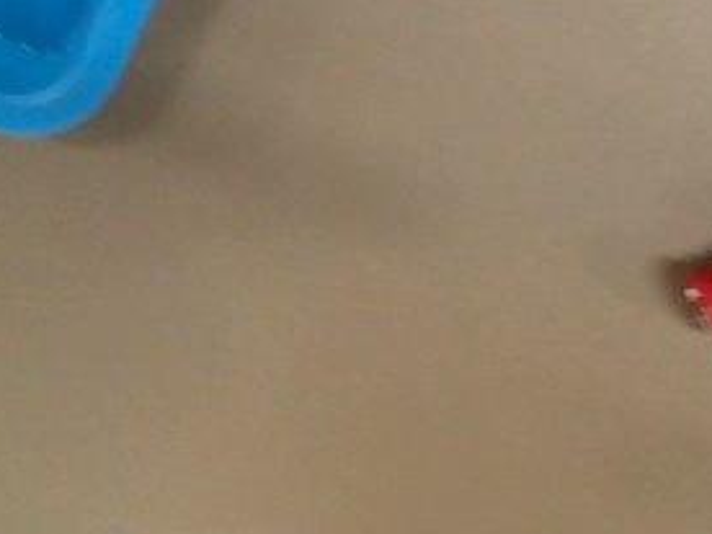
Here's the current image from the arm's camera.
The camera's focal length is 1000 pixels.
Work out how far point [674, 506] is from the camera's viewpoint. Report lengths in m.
0.446 metres.

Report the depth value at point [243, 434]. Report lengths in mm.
443 millimetres.

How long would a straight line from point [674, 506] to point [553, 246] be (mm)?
141 millimetres.

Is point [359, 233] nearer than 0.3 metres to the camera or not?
No.

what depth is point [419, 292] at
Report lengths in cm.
41.5 centimetres.

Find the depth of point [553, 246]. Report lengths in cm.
40.4 centimetres.

